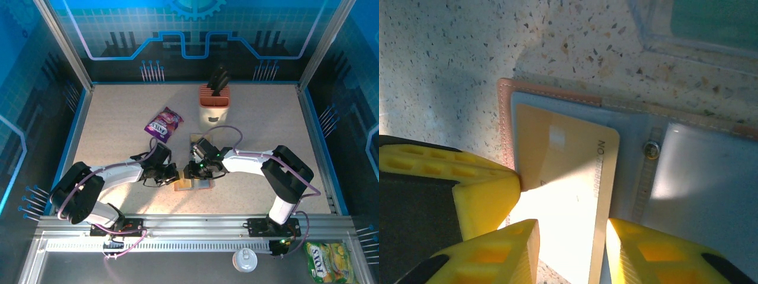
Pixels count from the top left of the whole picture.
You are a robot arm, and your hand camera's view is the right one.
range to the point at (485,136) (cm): 15
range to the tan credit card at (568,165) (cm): 10
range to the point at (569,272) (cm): 12
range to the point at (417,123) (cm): 20
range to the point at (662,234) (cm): 7
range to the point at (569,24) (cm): 9
